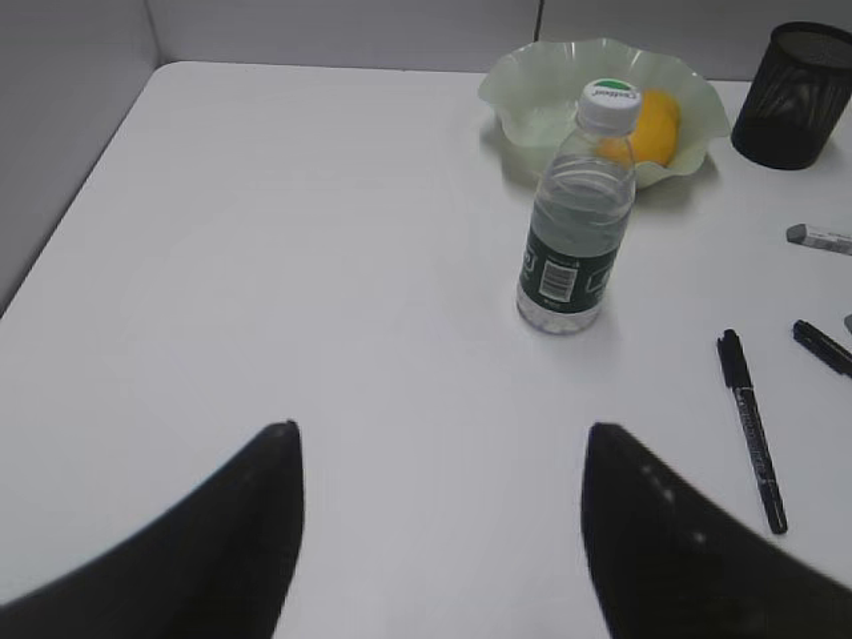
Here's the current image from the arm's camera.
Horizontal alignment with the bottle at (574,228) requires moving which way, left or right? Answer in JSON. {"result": "right"}
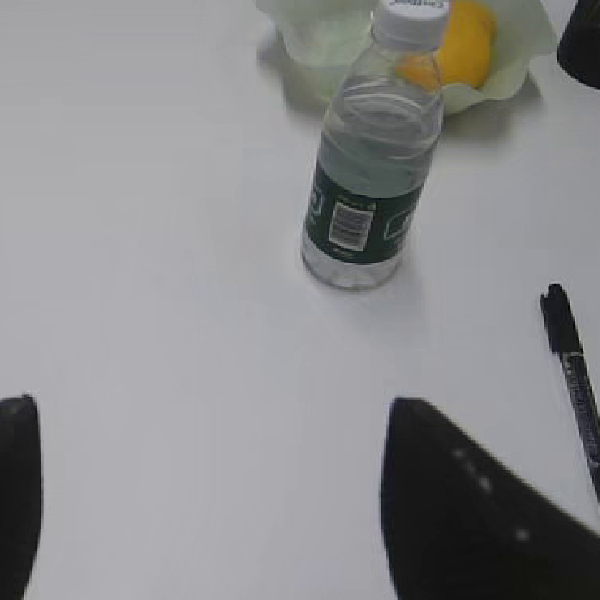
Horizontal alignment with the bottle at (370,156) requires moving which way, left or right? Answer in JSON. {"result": "right"}
